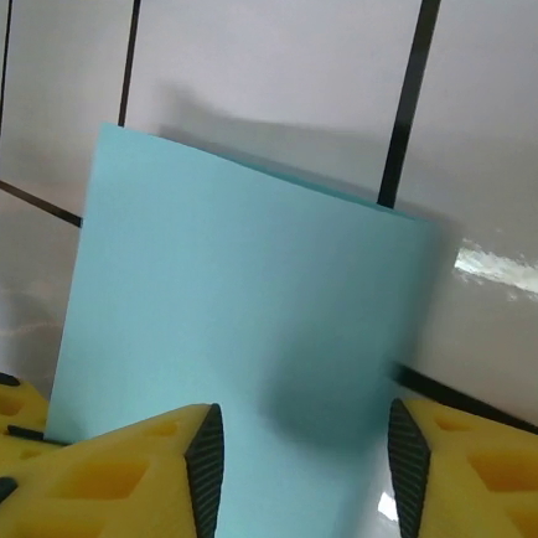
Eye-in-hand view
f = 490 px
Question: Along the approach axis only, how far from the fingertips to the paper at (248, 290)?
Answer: 26 mm.

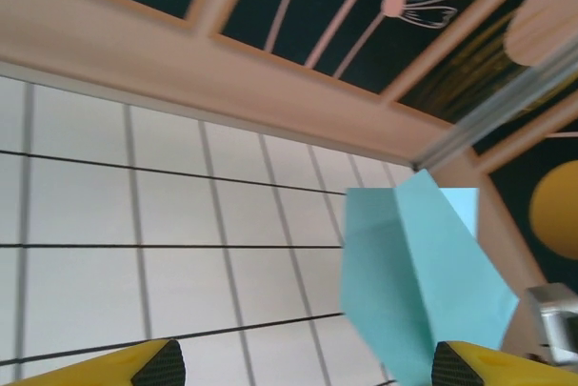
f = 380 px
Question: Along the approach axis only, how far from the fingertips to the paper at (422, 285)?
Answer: 119 mm.

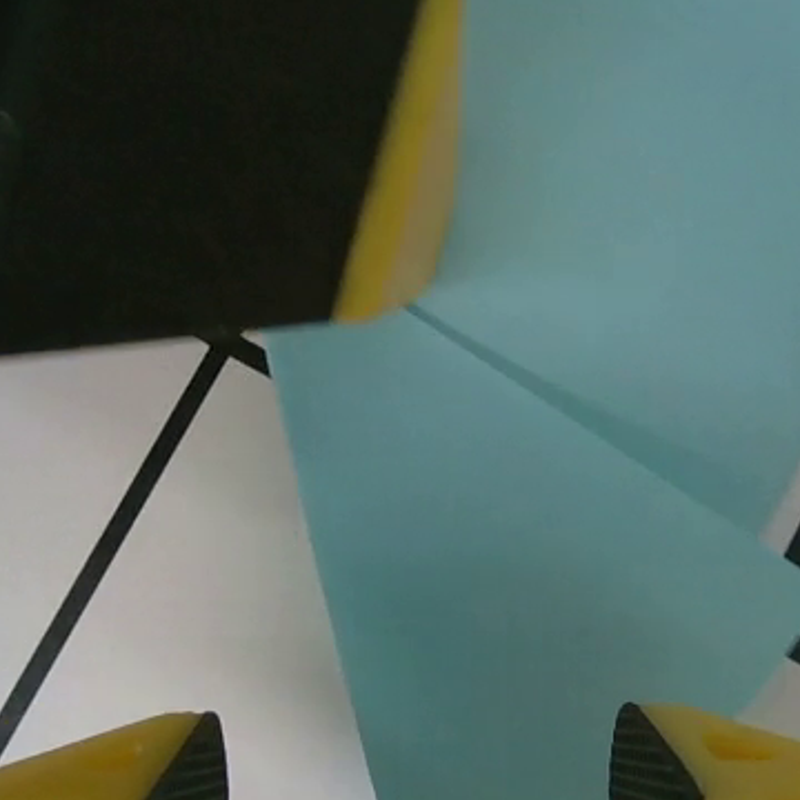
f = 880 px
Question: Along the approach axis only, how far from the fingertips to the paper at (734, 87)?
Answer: 93 mm.

